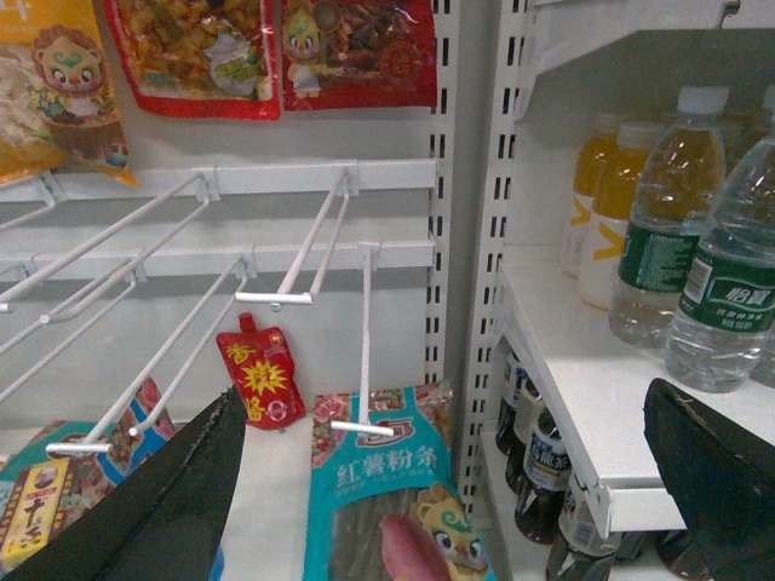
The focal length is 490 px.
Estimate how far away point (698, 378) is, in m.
0.395
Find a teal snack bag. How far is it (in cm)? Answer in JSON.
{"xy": [389, 521], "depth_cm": 51.8}
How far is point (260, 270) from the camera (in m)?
0.582
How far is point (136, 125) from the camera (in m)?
0.509
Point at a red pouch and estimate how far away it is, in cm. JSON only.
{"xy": [257, 356], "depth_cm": 66.5}
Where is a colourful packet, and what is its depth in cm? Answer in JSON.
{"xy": [354, 53], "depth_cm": 44.3}
